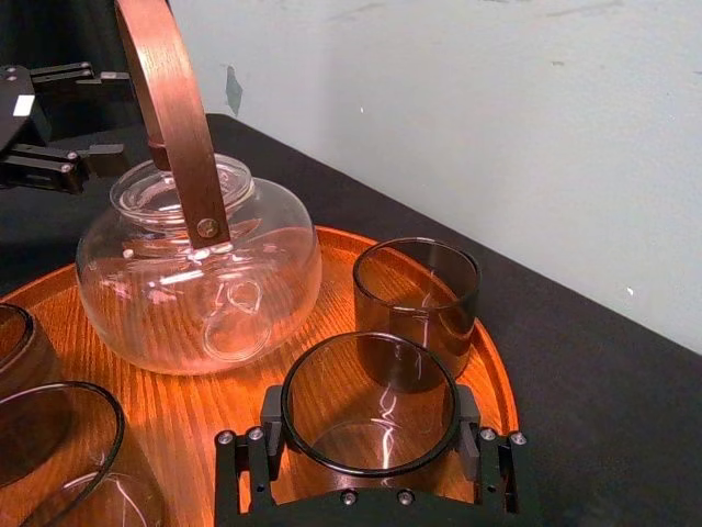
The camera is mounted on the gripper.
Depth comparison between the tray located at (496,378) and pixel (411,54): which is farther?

pixel (411,54)

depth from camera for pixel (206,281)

221 millimeters

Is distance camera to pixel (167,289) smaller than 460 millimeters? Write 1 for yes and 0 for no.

1

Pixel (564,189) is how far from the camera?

305 millimeters

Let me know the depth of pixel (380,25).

396 millimeters

